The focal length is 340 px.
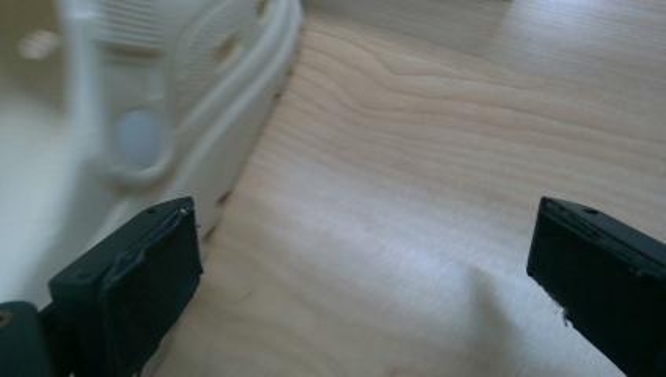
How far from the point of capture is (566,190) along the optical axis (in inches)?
5.19

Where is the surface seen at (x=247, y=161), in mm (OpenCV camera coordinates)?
(-38, -12, 154)

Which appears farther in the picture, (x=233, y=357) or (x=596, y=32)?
(x=596, y=32)

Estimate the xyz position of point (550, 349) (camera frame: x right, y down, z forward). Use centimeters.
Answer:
(6.9, 5.1, 10.8)

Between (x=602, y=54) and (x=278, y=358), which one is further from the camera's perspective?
(x=602, y=54)

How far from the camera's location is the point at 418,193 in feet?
0.45

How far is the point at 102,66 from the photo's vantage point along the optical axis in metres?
0.08

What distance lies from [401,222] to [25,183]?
0.564 ft

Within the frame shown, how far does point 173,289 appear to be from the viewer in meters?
0.07

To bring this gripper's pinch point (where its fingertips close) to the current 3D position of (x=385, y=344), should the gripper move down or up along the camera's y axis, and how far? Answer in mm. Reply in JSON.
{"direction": "down", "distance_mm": 46}

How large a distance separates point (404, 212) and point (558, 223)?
62 mm

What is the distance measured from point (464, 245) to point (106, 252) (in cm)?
11.1

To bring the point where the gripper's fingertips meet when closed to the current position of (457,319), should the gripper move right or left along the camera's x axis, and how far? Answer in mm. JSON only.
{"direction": "right", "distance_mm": 33}

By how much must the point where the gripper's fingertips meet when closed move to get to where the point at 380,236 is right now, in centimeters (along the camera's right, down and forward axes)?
(1.0, 1.2, 1.9)

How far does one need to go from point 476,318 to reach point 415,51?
130 mm

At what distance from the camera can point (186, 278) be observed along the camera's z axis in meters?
0.08

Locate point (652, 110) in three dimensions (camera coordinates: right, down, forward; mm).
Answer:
(136, -33, 144)

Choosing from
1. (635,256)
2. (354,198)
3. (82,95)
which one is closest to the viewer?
(635,256)

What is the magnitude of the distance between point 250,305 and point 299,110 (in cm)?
9.1

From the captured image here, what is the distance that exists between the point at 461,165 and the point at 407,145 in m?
0.02

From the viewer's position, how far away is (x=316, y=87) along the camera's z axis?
6.75 inches

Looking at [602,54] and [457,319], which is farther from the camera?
[602,54]

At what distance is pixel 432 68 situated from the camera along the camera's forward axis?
169mm

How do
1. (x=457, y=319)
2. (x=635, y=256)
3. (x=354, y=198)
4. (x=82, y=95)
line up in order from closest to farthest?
(x=635, y=256) → (x=82, y=95) → (x=457, y=319) → (x=354, y=198)

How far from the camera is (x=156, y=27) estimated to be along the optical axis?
0.314 feet

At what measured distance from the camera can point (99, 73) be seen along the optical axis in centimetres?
8.3

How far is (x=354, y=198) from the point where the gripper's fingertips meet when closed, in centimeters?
2.8
